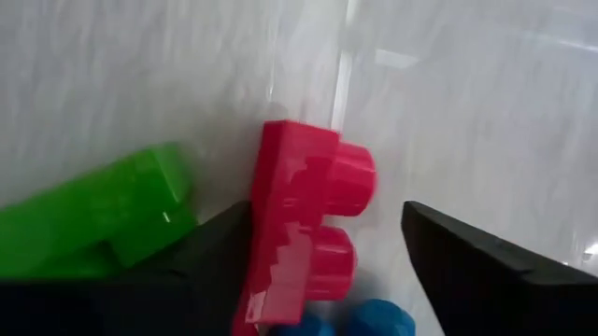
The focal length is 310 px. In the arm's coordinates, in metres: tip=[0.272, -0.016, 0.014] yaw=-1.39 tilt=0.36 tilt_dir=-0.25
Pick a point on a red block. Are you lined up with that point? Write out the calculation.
Red block: pixel (308, 232)
Spot straight below the gripper: (327, 220)
Offset right in the image ≈ -0.009 m
Offset up in the image ≈ 0.000 m
Image right, in the arm's axes = (cos(yaw), sin(yaw)) = (cos(-1.39), sin(-1.39)) = (0.180, -0.984)
Image up, in the arm's axes = (-sin(yaw), cos(yaw)) = (0.984, 0.180)
Move = offset right · image right + offset up · image up = -0.009 · (0.180, -0.984) + 0.000 · (0.984, 0.180) = (-0.002, 0.009) m
Target = tip + move = (0.272, -0.016) + (-0.002, 0.009) = (0.270, -0.007) m
Length of the move = √((-0.002)² + 0.009²) = 0.009 m
Lined up (within 0.02 m)? 0.009 < 0.02, so yes
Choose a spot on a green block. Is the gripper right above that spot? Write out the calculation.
Green block: pixel (103, 219)
Spot straight below the gripper: (327, 220)
Offset right in the image ≈ -0.070 m
Offset up in the image ≈ 0.005 m
Image right, in the arm's axes = (cos(yaw), sin(yaw)) = (cos(-1.39), sin(-1.39)) = (0.180, -0.984)
Image up, in the arm's axes = (-sin(yaw), cos(yaw)) = (0.984, 0.180)
Move = offset right · image right + offset up · image up = -0.070 · (0.180, -0.984) + 0.005 · (0.984, 0.180) = (-0.008, 0.070) m
Target = tip + move = (0.272, -0.016) + (-0.008, 0.070) = (0.264, 0.054) m
Length of the move = √((-0.008)² + 0.070²) = 0.070 m
Lined up (within 0.02 m)? 0.070 ≥ 0.02, so no
